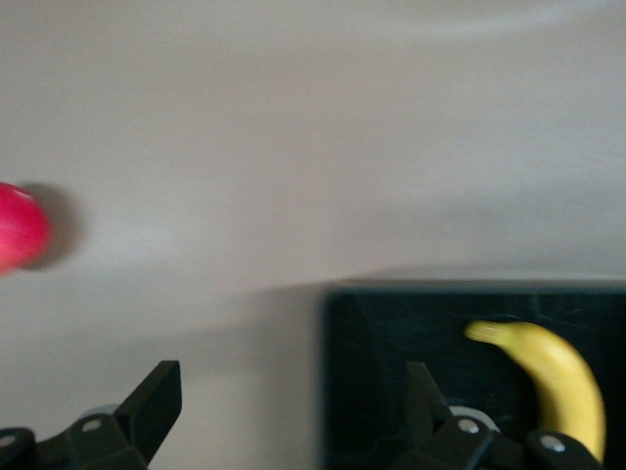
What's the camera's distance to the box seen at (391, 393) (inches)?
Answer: Approximately 13.4 in
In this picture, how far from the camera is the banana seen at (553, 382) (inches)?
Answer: Approximately 12.0 in
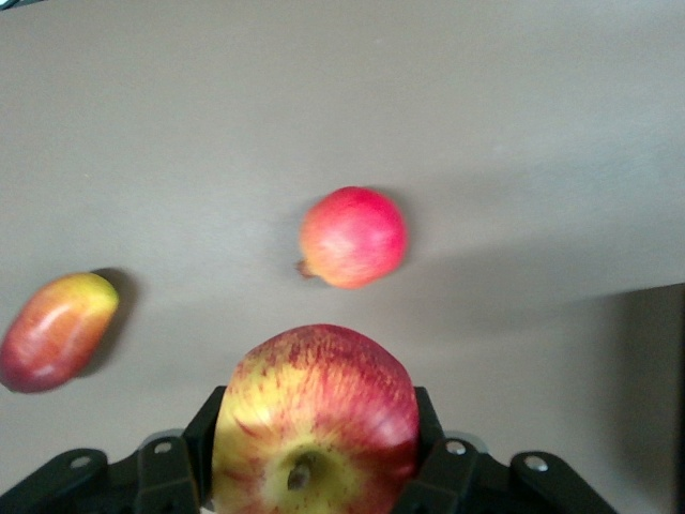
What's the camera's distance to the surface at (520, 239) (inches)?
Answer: Approximately 13.5 in
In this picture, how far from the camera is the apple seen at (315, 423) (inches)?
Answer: Approximately 4.4 in
